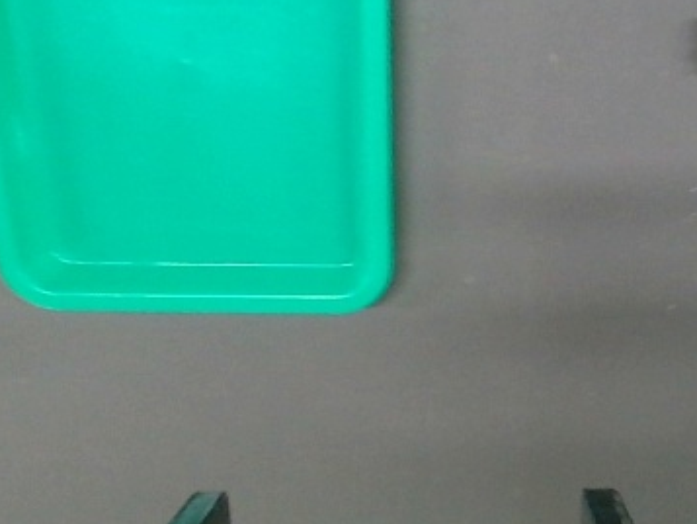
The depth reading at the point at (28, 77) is 52.4cm.
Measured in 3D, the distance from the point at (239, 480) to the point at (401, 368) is 16.5cm.
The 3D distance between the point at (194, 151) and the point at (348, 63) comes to 12.1cm.
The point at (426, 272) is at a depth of 53.5cm.
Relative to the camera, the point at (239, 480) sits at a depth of 61.7cm.
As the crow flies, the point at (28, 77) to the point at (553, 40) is 34.1cm.
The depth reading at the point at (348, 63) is 49.1cm.
